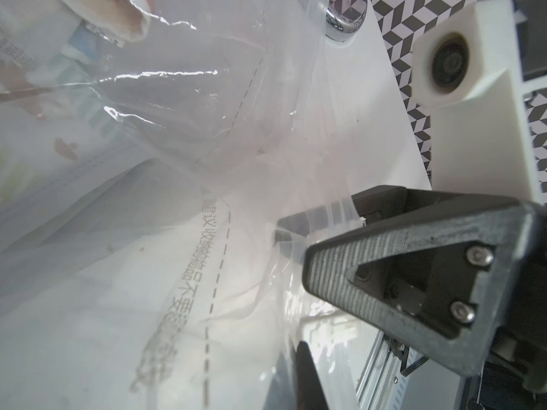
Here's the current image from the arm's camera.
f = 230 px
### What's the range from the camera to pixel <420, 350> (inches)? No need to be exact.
Roughly 3 in.

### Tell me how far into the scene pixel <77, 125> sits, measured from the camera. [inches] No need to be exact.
6 in from the camera.

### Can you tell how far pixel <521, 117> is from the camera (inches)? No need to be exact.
Around 3 in.

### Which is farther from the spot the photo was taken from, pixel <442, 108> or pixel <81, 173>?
That's pixel <81, 173>.

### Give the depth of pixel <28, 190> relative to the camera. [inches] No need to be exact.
I'd say 5 in.

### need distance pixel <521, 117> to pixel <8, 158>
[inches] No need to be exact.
roughly 9 in

